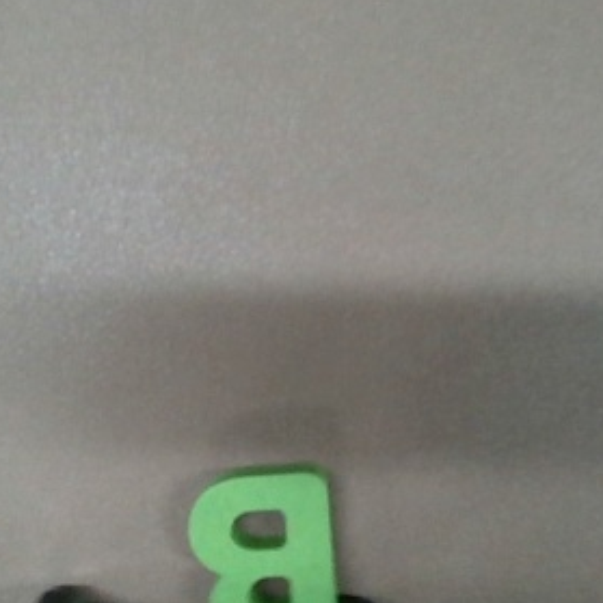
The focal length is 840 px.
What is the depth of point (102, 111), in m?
0.15
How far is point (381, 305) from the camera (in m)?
0.15
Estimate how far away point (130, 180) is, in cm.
15.0
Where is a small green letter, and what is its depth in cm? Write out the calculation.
Position in the image: (273, 597)
Endpoints: (202, 563), (331, 553)
Apparent size = √((331 − 202)² + (563 − 553)²) = 129 px
Actual size ≈ 2.3 cm
Depth = focal length × actual size / apparent size = 840 × 2.3 / 129 = 15.0 cm
